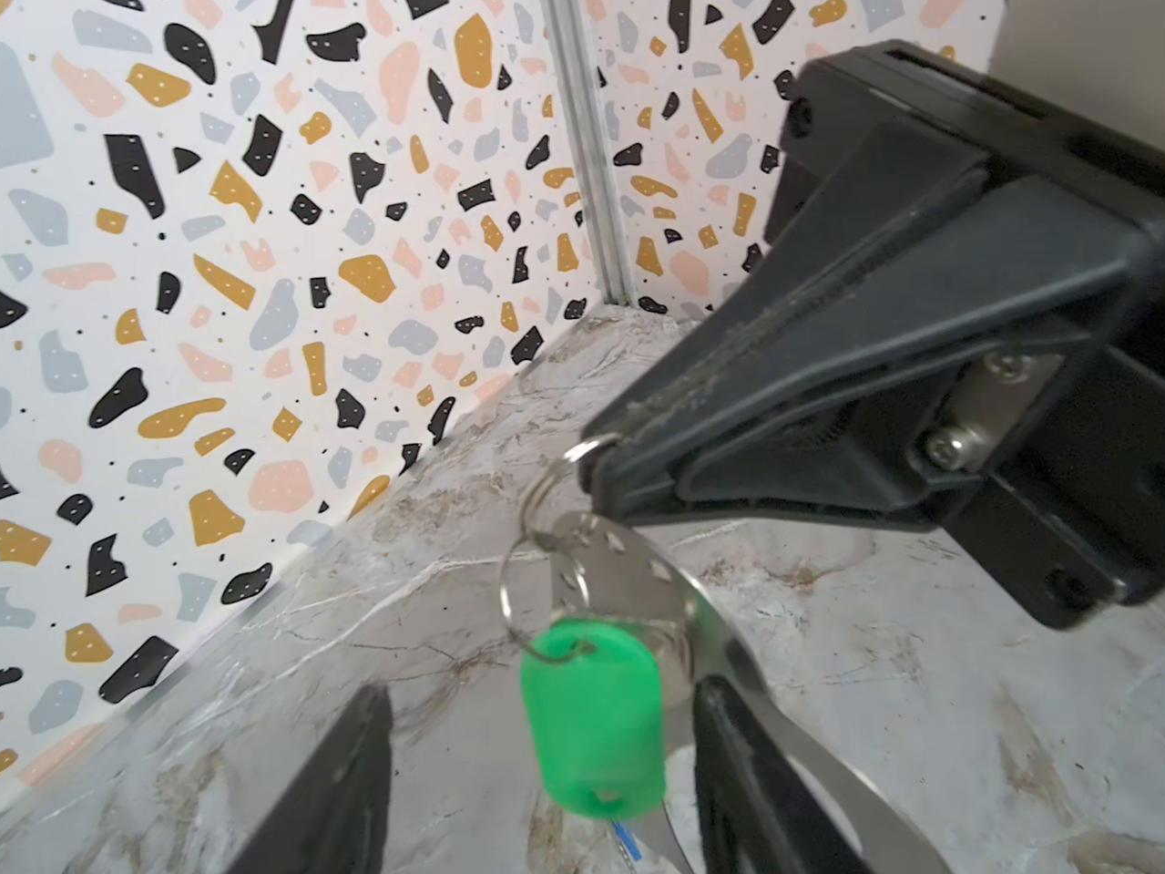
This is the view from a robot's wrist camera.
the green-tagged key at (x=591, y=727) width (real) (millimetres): 21
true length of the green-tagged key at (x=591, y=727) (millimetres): 33
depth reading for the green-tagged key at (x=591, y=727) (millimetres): 95
